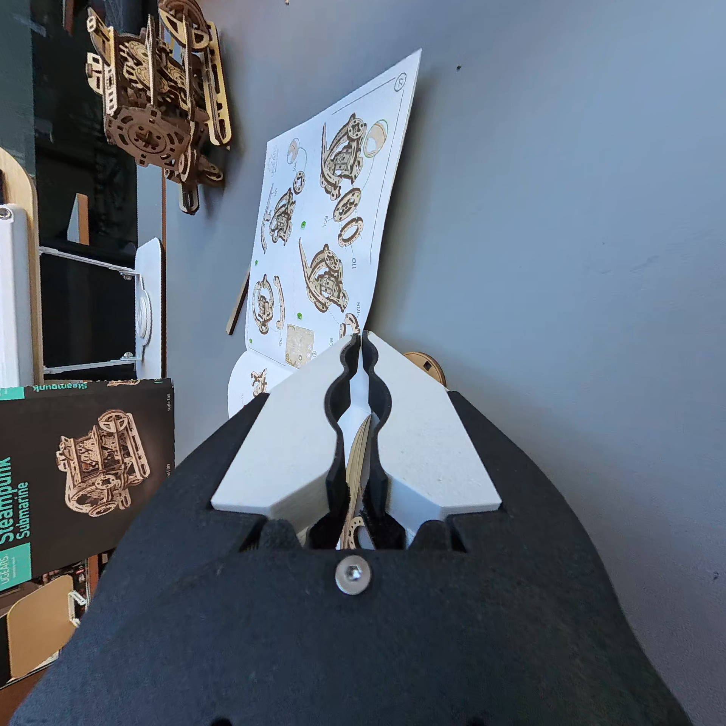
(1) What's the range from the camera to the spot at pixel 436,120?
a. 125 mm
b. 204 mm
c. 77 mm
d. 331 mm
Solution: a. 125 mm
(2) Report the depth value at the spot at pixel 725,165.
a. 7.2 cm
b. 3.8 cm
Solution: a. 7.2 cm
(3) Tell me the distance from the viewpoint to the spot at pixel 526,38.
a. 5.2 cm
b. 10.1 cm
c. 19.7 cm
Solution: b. 10.1 cm
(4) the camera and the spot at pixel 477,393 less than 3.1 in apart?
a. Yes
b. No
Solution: b. No
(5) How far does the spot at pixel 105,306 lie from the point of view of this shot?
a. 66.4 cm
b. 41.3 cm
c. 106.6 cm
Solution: c. 106.6 cm
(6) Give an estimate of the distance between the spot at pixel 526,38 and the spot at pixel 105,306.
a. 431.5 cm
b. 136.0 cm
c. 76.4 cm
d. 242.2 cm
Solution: b. 136.0 cm
